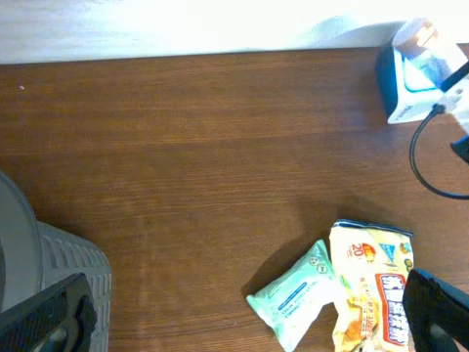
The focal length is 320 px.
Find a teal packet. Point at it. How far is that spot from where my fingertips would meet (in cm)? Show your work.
Where the fingertips would meet: pixel (247, 289), depth ≈ 9.5 cm
Teal packet: pixel (286, 303), depth ≈ 41.2 cm
Forward = object depth − fingertip depth = 41.2 − 9.5 = 31.7 cm
Right of the fingertips ≈ 4.8 cm
Down from the fingertips ≈ 13.1 cm
Straight-line distance = √(forward² + right² + down²) = √(31.7² + 4.8² + 13.1²) = 34.6 cm
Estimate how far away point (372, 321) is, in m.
0.40
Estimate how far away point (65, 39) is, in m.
0.45
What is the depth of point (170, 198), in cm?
46.0
